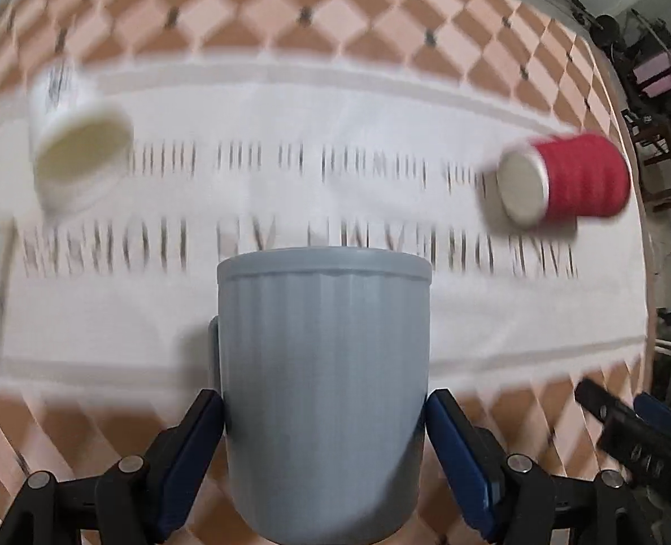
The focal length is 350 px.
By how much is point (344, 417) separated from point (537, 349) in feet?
0.842

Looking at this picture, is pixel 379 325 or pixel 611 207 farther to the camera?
pixel 611 207

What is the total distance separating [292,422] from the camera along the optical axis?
8.2cm

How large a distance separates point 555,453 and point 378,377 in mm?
317

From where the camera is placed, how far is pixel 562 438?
26.6 cm

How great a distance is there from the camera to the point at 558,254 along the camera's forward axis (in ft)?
0.917

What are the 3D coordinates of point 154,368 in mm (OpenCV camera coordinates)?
(-120, 62, 201)

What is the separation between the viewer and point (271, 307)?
0.279 feet

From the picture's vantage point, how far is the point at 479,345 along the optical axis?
25.1 cm

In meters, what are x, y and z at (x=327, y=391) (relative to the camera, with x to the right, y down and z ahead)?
(-0.002, 0.029, 0.082)

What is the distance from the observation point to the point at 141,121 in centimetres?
21.3

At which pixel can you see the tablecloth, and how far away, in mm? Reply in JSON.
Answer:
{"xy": [264, 88], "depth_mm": 235}

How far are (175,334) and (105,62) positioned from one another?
0.243 meters

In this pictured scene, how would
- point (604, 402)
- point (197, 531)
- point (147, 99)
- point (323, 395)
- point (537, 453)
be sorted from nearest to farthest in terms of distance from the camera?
point (323, 395) < point (604, 402) < point (197, 531) < point (147, 99) < point (537, 453)

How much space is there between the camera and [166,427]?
0.646 feet

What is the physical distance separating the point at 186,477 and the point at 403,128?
265 mm

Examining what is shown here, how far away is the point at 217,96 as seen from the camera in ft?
0.744

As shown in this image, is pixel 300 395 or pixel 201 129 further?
pixel 201 129
